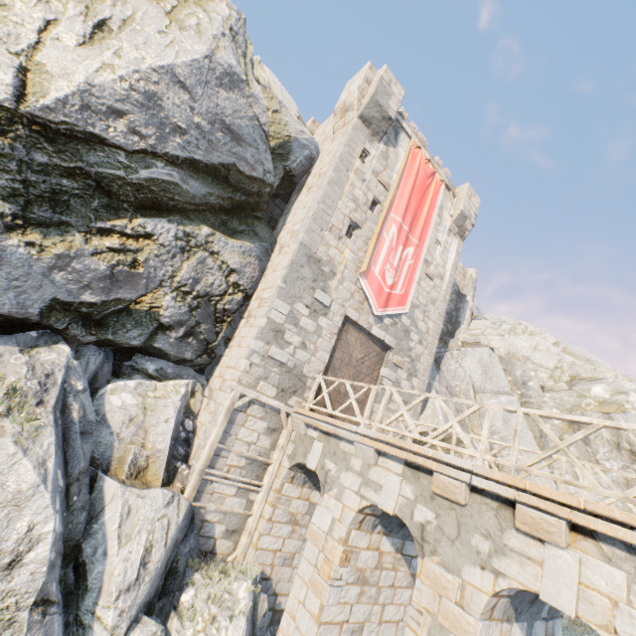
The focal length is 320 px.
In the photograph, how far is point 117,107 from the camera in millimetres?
7613

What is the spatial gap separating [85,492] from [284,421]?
5270 millimetres

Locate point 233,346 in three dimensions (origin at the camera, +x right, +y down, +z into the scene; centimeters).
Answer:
(-296, 99, 1109)

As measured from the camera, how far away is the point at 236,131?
10.7m

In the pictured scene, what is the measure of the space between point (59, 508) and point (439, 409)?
14750 millimetres

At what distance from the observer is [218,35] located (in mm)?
10250

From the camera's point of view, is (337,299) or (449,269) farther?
(449,269)

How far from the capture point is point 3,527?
16.9 feet

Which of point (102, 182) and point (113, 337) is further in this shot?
point (113, 337)

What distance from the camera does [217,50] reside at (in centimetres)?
990

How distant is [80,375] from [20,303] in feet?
6.39

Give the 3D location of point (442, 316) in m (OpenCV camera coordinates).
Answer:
(6.39, -0.08, 16.28)

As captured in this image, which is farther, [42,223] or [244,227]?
[244,227]

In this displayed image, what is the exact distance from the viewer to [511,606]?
5.50m

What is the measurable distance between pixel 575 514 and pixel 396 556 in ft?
17.5

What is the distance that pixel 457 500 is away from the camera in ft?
19.0

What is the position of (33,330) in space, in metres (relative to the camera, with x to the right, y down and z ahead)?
(-6.71, 0.29, 7.50)

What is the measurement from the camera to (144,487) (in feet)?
25.2

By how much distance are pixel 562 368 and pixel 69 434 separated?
26.2m

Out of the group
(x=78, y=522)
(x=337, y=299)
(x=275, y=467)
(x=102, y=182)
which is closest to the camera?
(x=78, y=522)

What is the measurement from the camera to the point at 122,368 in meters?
9.47

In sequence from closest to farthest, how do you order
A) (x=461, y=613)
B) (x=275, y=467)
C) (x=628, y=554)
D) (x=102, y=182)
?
(x=628, y=554) → (x=461, y=613) → (x=102, y=182) → (x=275, y=467)

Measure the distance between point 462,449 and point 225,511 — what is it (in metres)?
7.00
